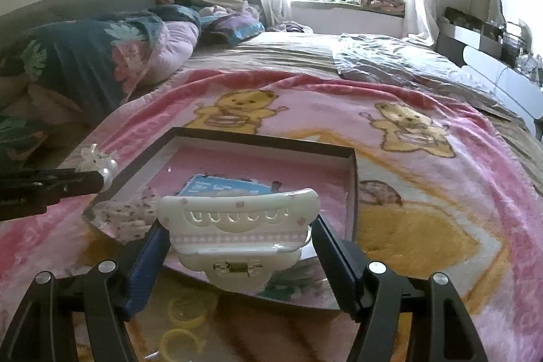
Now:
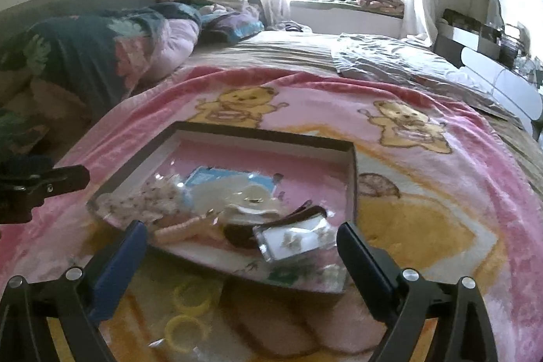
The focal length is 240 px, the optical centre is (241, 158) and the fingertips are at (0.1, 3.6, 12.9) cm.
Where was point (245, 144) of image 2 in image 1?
[243, 150]
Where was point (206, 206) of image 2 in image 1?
[202, 215]
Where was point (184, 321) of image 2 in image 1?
[179, 335]
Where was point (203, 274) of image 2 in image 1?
[198, 287]
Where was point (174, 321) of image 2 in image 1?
[168, 334]
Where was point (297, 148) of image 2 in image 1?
[296, 155]
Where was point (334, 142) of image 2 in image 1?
[334, 148]
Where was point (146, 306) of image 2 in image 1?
[141, 319]
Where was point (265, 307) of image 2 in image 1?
[261, 322]
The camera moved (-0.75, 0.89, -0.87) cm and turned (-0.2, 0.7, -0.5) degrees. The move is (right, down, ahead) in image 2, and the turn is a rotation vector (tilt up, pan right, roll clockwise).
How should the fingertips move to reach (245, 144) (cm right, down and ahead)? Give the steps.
In image 1: (243, 150)
Lens distortion: small
Corrected for the turn = (243, 150) rotated by (0.2, -0.7, 0.5) degrees = (240, 149)
Parallax in x = 240 - 245 = -5 px, too small to triangulate
Estimated depth ≈ 38.2 cm
Right of the camera = (x - centre x) × depth / focal length = (245 - 241) × 38.2 / 240 = 0.6 cm
Down from the camera = (y - centre y) × depth / focal length = (144 - 158) × 38.2 / 240 = -2.2 cm
From the fingertips = (right, down, depth) - fingertips = (0.6, -2.2, 38.2) - (0.1, 3.6, 12.9) = (0.5, -5.8, 25.3) cm
Between the fingers? no
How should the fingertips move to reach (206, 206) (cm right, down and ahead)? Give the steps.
In image 1: (202, 215)
Lens distortion: small
Corrected for the turn = (202, 215) rotated by (0.2, -0.7, 0.5) degrees = (199, 214)
Parallax in y = 214 - 206 = 8 px, too small to triangulate
Estimated depth ≈ 26.9 cm
Right of the camera = (x - centre x) × depth / focal length = (206 - 241) × 26.9 / 240 = -3.9 cm
Down from the camera = (y - centre y) × depth / focal length = (206 - 158) × 26.9 / 240 = 5.4 cm
From the fingertips = (right, down, depth) - fingertips = (-3.9, 5.4, 26.9) - (0.1, 3.6, 12.9) = (-4.0, 1.8, 14.0) cm
Between the fingers? no
